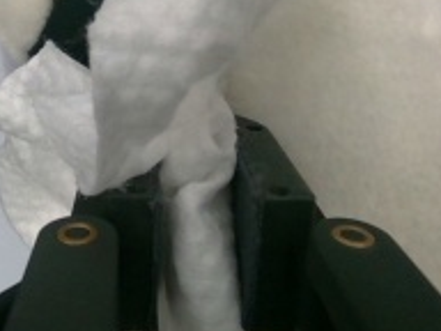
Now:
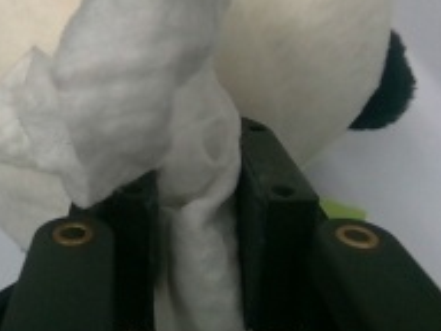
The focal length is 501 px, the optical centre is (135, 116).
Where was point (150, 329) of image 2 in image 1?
on the gripper
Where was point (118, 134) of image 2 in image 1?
moved
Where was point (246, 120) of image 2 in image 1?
on the gripper
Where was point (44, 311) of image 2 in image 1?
on the gripper
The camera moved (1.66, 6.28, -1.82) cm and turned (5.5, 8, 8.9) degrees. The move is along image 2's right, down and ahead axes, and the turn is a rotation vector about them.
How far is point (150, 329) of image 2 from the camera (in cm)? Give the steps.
In image 1: it moves with the camera, so can't triangulate
Depth ≈ 7.9 cm
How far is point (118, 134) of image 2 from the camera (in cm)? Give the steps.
In image 1: it moved, so can't triangulate
Depth ≈ 7.5 cm
